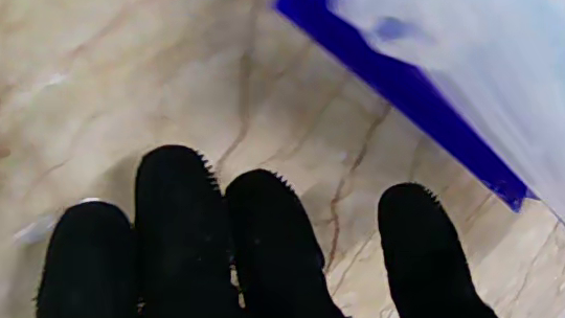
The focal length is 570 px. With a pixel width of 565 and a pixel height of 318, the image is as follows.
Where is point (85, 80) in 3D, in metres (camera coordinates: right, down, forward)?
(-0.043, -0.017, 0.136)

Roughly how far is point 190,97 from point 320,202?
0.065 meters

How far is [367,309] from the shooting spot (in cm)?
24.8

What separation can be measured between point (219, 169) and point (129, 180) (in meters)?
0.025

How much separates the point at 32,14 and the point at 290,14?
59 mm

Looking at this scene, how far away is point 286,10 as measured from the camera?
151 millimetres

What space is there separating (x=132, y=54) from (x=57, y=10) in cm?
1.8

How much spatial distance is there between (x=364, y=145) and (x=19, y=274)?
0.107m

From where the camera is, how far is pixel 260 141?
0.554ft

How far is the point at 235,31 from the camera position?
14.8 centimetres

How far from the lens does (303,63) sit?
0.534ft

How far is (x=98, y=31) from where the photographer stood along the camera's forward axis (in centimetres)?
13.2

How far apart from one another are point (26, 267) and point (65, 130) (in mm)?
39

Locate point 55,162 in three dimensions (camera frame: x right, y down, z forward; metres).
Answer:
(-0.052, 0.001, 0.142)

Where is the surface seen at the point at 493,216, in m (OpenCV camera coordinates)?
(0.102, 0.028, 0.264)

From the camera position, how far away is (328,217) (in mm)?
202

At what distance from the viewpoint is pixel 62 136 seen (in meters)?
0.140

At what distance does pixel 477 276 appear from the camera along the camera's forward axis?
0.289 m
